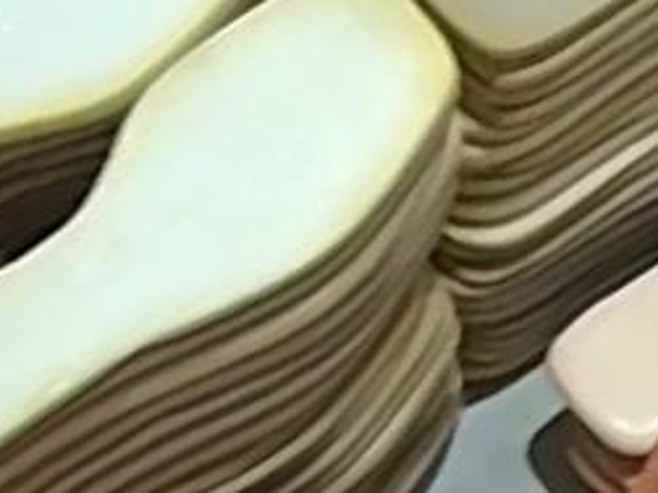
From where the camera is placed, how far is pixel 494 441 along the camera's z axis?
70.3cm

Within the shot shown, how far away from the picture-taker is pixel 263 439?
53.9 centimetres

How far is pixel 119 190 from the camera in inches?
18.71

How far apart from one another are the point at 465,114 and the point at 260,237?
10.5cm

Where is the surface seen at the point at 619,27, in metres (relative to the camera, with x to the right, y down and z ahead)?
(0.102, -0.076, 0.547)

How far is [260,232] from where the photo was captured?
461 millimetres

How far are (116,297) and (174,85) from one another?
0.078 metres

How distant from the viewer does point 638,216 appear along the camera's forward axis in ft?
2.137

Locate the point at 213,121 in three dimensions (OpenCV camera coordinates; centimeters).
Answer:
(-3.5, -3.8, 47.8)

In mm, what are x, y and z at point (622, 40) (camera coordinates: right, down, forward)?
(104, -73, 555)

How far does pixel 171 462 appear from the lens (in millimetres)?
520

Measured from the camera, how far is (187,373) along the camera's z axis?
1.572 ft

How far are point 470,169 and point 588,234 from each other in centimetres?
9.5

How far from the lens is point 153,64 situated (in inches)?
19.75

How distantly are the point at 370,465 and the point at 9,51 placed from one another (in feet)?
0.677

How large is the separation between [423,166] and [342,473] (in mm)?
140

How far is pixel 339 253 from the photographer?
47.9cm
